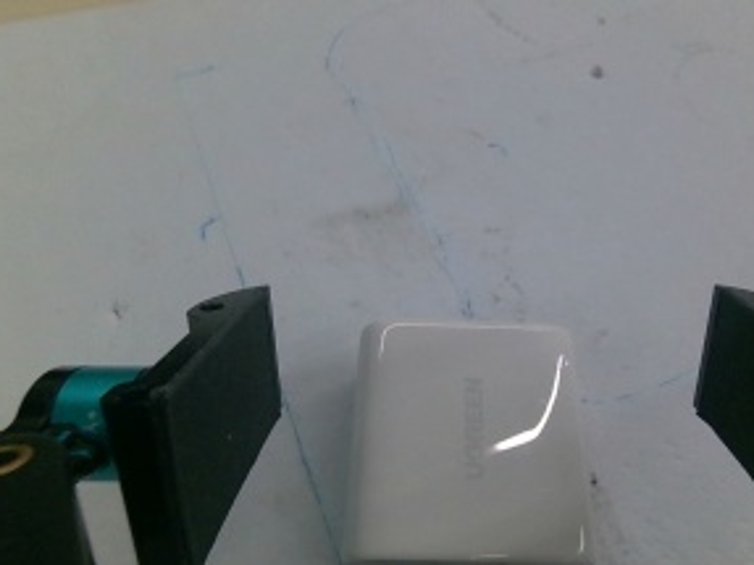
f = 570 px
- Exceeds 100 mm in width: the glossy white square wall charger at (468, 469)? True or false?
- False.
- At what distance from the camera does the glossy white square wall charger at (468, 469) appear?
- 11 cm, roughly.
